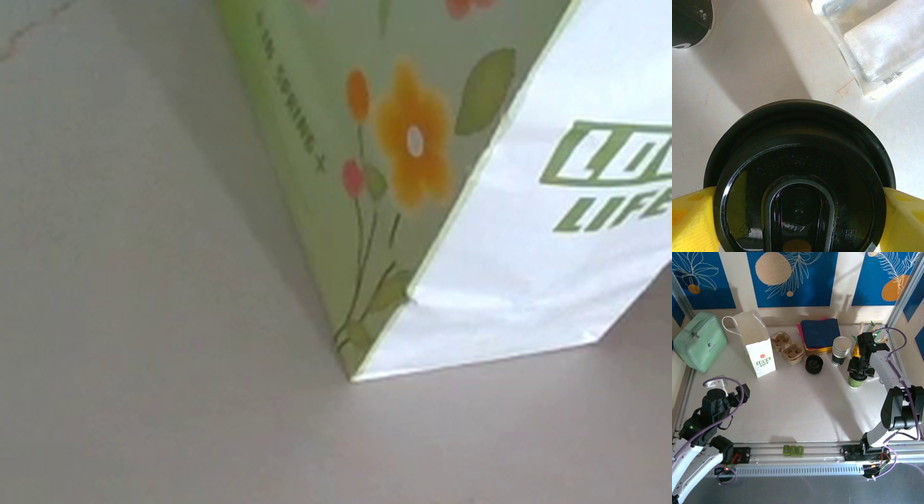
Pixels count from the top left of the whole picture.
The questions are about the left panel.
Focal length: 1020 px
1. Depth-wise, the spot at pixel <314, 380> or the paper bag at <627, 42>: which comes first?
paper bag at <627, 42>
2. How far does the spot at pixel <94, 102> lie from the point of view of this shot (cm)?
39.9
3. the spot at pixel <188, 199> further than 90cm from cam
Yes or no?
no
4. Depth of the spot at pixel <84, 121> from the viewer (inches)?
15.4
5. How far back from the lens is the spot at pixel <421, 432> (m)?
0.354
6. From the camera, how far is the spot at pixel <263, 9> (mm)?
399
